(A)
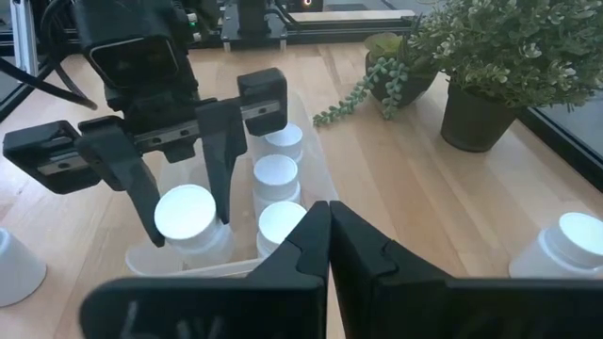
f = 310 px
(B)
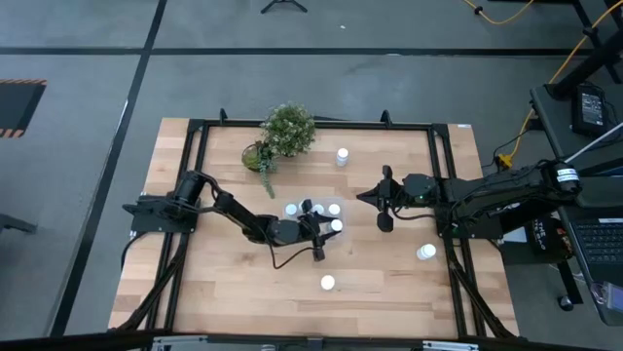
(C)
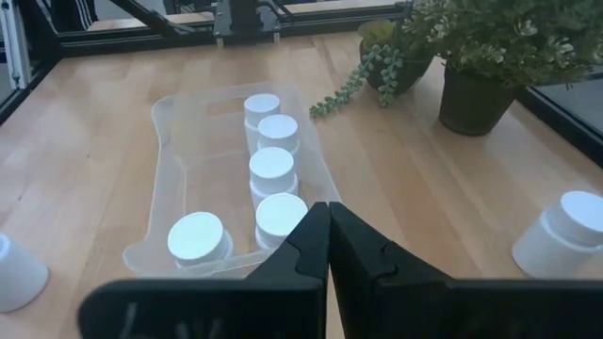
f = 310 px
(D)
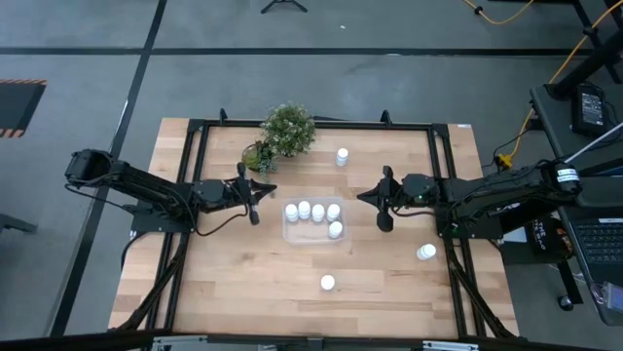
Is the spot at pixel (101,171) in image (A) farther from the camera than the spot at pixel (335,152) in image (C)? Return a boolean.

False

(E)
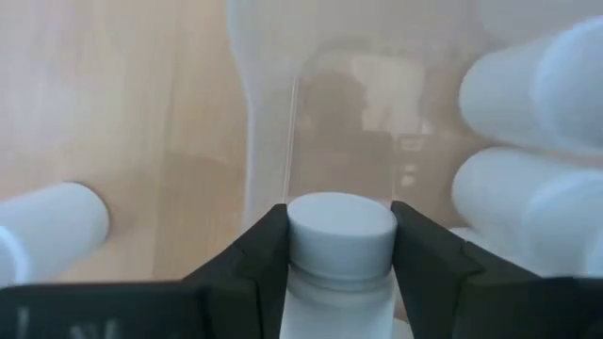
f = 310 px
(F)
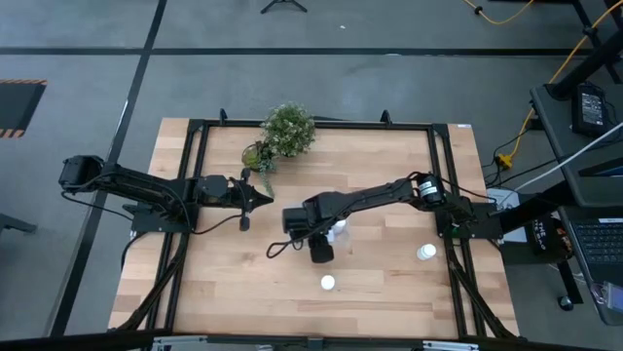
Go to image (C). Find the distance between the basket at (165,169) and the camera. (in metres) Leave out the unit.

0.343

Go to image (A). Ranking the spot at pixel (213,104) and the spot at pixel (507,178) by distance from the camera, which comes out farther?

spot at pixel (507,178)

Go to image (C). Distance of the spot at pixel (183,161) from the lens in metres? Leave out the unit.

0.353

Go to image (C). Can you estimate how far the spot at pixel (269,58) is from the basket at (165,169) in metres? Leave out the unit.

0.291

